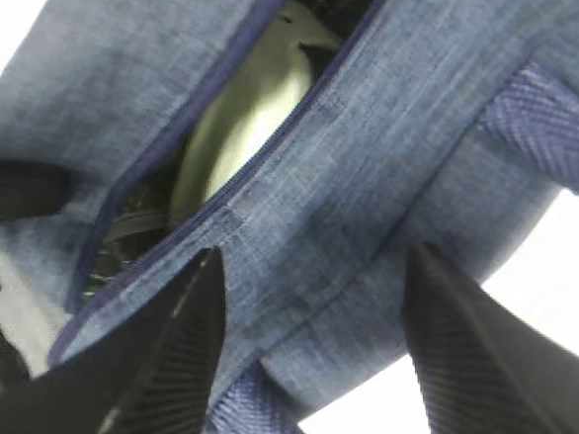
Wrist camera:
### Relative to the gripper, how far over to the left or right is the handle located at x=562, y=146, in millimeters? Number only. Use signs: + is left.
-58

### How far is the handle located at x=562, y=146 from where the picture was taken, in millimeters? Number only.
114

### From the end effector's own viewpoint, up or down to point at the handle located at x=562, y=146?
up

